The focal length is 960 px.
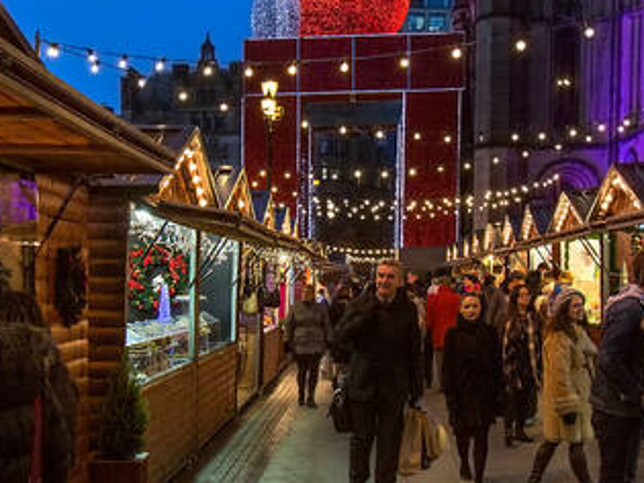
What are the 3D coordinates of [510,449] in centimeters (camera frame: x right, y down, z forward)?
(199, 219, 1035)

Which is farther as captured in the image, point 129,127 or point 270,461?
point 270,461

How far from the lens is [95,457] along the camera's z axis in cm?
638

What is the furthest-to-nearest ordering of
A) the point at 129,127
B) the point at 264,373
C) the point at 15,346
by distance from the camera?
the point at 264,373
the point at 129,127
the point at 15,346

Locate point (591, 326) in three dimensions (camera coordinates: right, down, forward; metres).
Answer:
(4.56, 1.42, 16.38)

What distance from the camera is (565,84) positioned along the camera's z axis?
1613 inches

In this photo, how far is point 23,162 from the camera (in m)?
5.44

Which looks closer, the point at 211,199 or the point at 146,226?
the point at 146,226

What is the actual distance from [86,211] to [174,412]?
262cm

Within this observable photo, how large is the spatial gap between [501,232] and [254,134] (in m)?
11.8

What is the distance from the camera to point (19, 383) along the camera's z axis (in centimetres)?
286

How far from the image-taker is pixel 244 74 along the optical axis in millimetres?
36342

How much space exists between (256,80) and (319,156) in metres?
30.9

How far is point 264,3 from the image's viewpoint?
104 ft

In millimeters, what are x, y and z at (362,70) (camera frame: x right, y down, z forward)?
(1568, -6583, 36667)

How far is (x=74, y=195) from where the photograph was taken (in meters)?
6.36

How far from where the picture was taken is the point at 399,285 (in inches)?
300

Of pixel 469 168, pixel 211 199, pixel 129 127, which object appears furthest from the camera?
pixel 469 168

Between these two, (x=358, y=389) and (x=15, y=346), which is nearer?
(x=15, y=346)

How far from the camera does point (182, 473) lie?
900 cm

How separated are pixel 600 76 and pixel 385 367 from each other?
3451cm

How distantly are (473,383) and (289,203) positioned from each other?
27.7m

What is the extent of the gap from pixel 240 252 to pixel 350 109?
118 feet
